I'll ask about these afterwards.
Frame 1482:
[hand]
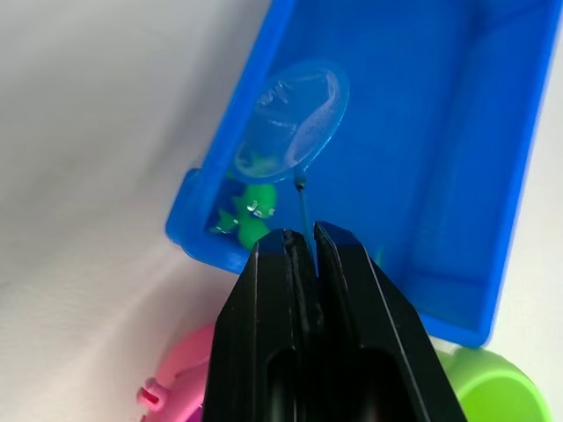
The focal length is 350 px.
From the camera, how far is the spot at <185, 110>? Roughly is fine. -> Approximately 0.21 m
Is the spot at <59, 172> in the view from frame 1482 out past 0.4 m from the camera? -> No
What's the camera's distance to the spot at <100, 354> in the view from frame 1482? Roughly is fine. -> Approximately 0.19 m
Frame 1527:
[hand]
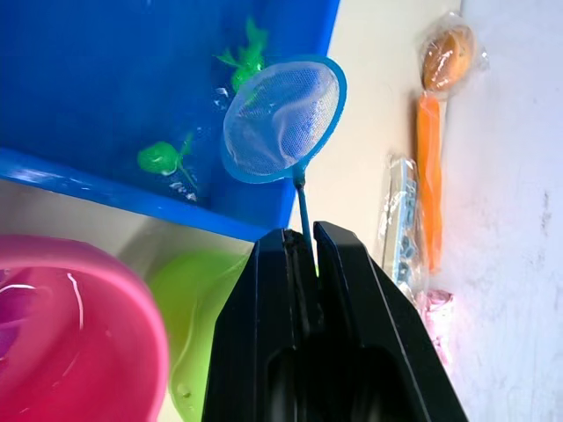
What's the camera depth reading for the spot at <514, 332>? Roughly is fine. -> Approximately 0.52 m
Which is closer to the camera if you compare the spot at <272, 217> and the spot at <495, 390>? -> The spot at <272, 217>
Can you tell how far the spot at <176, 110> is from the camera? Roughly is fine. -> Approximately 0.21 m
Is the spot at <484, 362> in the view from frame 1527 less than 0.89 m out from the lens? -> Yes
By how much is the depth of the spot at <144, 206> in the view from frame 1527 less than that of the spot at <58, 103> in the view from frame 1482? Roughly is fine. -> 0.04 m
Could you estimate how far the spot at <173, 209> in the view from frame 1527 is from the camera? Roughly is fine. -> Approximately 0.16 m
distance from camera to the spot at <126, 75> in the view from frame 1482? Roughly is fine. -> Approximately 0.20 m
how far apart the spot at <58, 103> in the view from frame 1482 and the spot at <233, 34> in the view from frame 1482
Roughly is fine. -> Approximately 0.11 m
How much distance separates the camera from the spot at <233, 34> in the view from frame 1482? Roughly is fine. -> Approximately 0.22 m
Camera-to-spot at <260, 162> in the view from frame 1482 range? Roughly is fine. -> Approximately 0.18 m
